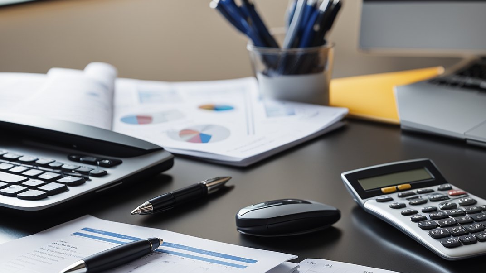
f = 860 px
Query: I'd like to know the width of the second black pen at pixel (180, 196). Give it in centimeters. Tell me briefly.
Result: Somewhere near 1.4 centimeters.
Query: Which object, the clear pen cup at pixel (294, 72) or the black pen at pixel (113, 257), has more distance to the camera? Tell me briefly.
Result: It's the clear pen cup.
Query: Can u tell how long the black computer mouse at pixel (284, 217) is
Give it in centimeters. Tell me briefly.
Result: 9.4 centimeters end to end.
Query: What depth would a depth sensor at the camera report for the second black pen at pixel (180, 196)? Give it in centimeters. Tell me briefly.
Result: About 82.9 centimeters from the camera.
Query: How far is the black computer mouse at pixel (284, 217) from me, looking through this camera? Give it in centimeters. Tell me briefly.
Result: 76.7 centimeters, roughly.
Query: Using depth, how far is the second black pen at pixel (180, 196) from the clear pen cup at pixel (294, 72)? Give it in centimeters. Tell me briefly.
Result: Close to 34.0 centimeters.
